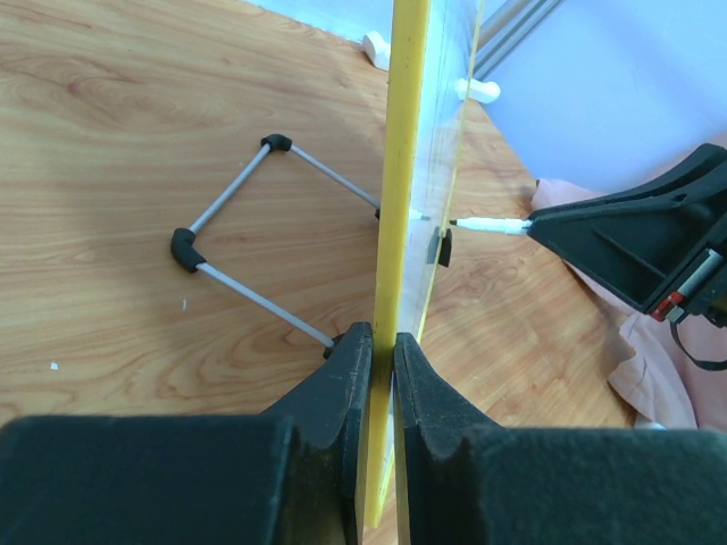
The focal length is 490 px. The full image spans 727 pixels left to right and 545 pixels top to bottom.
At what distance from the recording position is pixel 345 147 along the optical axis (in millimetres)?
438

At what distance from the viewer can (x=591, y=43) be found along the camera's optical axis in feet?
2.552

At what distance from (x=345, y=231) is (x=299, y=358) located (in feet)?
0.412

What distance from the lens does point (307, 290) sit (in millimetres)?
304

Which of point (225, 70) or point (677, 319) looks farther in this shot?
point (225, 70)

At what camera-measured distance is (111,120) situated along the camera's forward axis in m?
0.279

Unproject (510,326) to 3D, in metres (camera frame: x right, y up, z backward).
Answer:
(0.137, -0.050, -0.451)

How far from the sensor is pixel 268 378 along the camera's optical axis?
0.819 feet

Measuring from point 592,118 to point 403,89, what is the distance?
0.819 meters

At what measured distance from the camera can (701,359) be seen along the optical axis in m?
0.539

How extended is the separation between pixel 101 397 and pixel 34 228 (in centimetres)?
8.1

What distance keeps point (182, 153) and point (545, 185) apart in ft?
1.746

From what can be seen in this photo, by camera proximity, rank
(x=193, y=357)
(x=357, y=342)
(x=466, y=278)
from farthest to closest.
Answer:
1. (x=466, y=278)
2. (x=193, y=357)
3. (x=357, y=342)

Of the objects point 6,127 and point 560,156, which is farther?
point 560,156

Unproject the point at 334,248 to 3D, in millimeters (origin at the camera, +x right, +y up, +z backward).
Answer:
(-20, 17, -344)

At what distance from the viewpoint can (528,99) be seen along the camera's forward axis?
0.847 m

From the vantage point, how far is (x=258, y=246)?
11.73 inches
